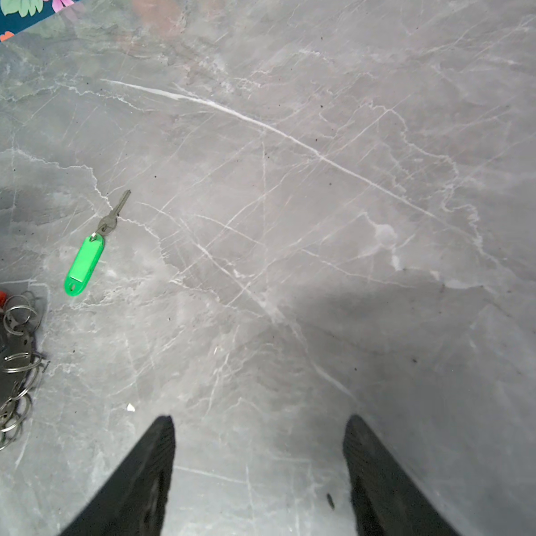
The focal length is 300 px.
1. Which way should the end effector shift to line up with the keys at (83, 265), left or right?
Left.
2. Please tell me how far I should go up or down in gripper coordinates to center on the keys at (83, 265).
2.2cm down.
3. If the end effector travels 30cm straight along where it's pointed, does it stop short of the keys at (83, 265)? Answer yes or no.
No.
